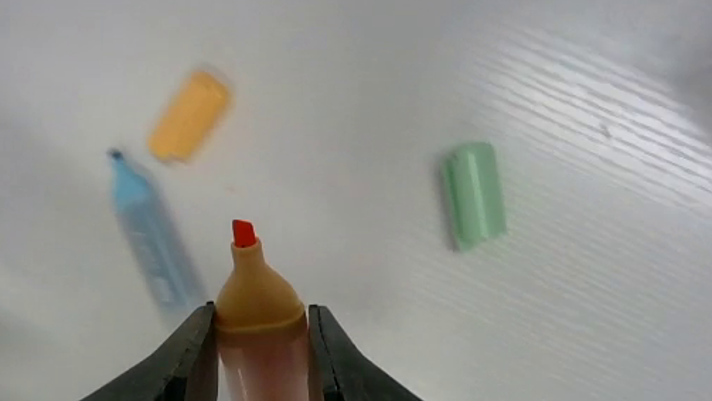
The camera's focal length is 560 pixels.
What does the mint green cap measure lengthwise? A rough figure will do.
4 cm
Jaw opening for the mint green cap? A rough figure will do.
2 cm
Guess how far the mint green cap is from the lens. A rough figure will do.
24 cm
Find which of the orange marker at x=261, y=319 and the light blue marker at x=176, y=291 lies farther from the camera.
the light blue marker
